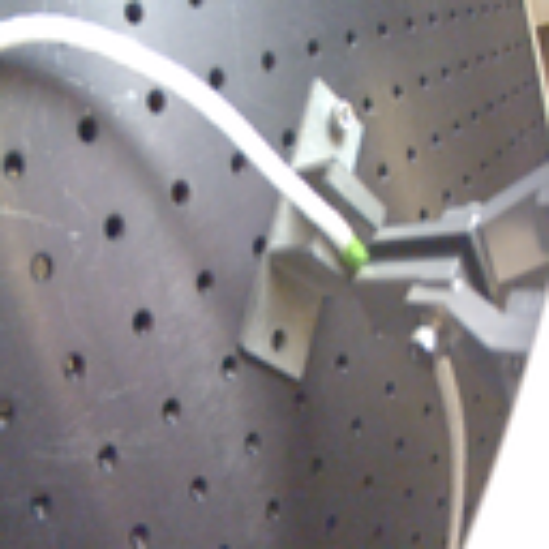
Tell me if point column 259, row 280 is farther away than point column 66, row 503.

yes

Looking at this photo, what's the depth of the black perforated table at column 130, row 323? Tell me briefly.

5.6 inches or so.

Estimate how far from the lens point column 379, row 49 is. Tell me briefly.

I'd say 8.4 inches.

